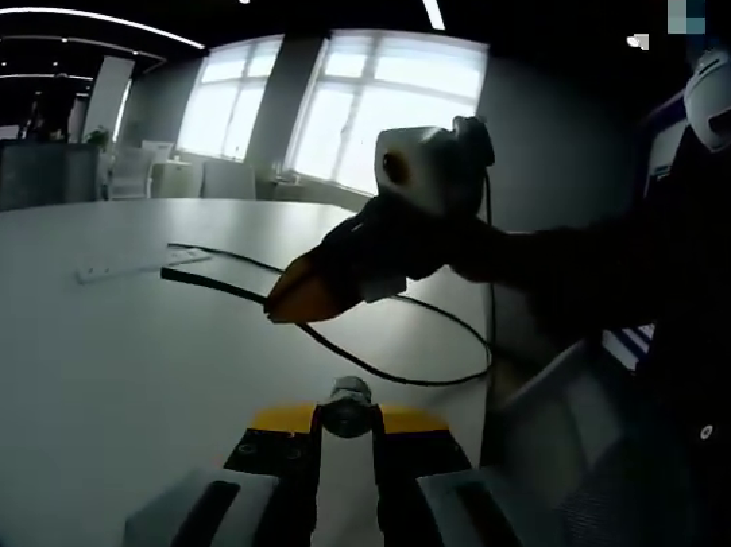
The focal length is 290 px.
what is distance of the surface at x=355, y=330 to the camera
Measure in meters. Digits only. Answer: 0.46
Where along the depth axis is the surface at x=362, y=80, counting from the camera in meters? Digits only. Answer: 2.54
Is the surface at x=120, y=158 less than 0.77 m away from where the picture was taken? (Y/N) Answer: N
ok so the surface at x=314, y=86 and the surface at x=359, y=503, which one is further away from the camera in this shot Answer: surface at x=314, y=86
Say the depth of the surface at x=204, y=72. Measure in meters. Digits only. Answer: 3.49
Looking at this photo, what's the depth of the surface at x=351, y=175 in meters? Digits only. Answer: 2.81
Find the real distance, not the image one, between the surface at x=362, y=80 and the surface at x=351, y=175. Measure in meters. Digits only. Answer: 1.10
